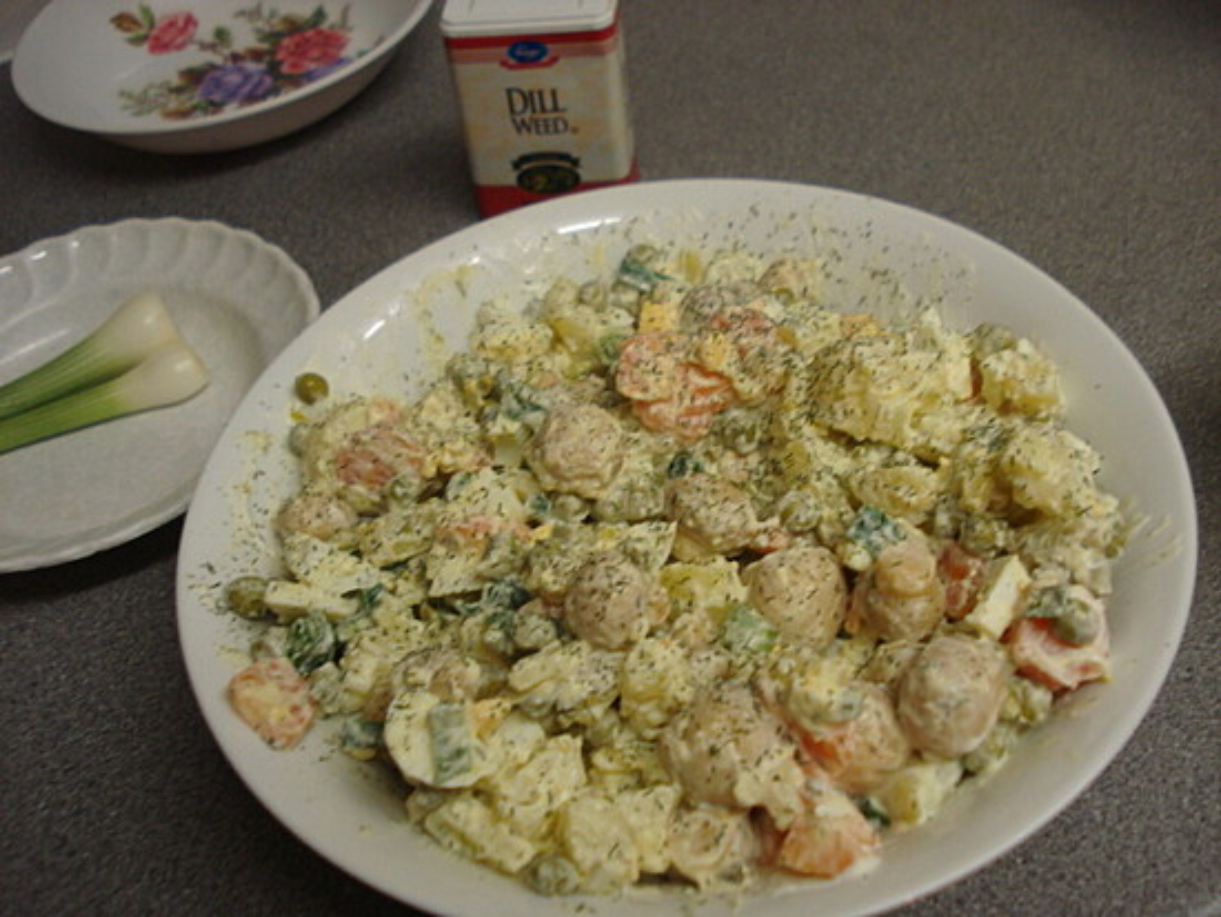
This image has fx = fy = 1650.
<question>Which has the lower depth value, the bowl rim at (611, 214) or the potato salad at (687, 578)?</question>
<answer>The potato salad is closest.</answer>
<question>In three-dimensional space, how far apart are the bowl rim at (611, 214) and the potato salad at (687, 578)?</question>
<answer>13.9 centimeters or so.</answer>
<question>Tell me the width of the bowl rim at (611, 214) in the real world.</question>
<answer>29.4 centimeters</answer>
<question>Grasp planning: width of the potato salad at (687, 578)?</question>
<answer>Best guess: 23.0 centimeters.</answer>
